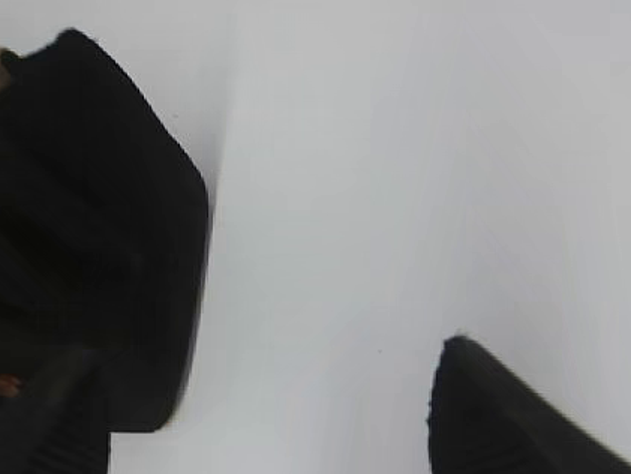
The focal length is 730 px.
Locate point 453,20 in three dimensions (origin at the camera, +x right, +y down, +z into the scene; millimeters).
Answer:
(91, -144, 499)

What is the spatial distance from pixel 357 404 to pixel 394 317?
0.055m

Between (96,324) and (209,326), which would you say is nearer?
(96,324)

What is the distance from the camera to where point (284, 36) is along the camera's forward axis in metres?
0.505

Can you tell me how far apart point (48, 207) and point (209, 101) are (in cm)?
20.1

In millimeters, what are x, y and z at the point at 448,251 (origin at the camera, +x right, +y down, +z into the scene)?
(79, 8, 439)

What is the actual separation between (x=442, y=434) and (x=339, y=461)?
11.76 inches

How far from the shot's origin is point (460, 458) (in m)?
0.107

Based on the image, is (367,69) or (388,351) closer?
(388,351)

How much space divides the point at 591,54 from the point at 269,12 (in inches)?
8.38

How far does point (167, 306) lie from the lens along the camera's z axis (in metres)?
0.400

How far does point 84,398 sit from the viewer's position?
10.5 cm

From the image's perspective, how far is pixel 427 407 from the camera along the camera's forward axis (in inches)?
16.01

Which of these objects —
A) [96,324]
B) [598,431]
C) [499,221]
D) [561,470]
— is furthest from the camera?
[499,221]

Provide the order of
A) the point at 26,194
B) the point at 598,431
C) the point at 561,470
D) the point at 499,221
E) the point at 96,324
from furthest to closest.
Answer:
the point at 499,221, the point at 598,431, the point at 96,324, the point at 26,194, the point at 561,470

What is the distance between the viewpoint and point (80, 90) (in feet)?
1.018

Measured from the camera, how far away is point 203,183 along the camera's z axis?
0.454 m

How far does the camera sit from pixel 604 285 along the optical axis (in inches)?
16.73

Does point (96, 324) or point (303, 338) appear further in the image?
point (303, 338)

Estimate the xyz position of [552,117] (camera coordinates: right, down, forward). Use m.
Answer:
(0.146, -0.074, 0.467)

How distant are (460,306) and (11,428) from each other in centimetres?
35.8

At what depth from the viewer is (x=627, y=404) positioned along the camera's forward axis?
0.400m

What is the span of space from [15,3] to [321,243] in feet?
0.969
